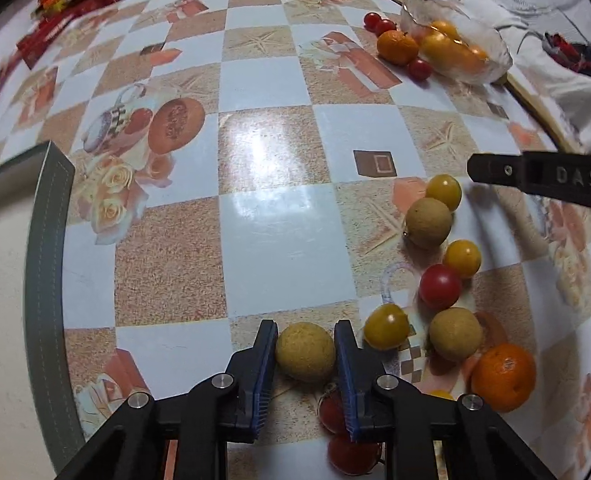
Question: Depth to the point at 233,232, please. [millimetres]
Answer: About 143 mm from the camera.

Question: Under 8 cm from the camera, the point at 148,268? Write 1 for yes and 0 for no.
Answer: 0

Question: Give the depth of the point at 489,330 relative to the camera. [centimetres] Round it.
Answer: About 13 cm from the camera.

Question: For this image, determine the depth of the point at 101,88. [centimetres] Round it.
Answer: Roughly 19 cm.

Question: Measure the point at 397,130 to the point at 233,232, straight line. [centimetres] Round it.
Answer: I get 13 cm.

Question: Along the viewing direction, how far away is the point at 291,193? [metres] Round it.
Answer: That's 0.15 m.

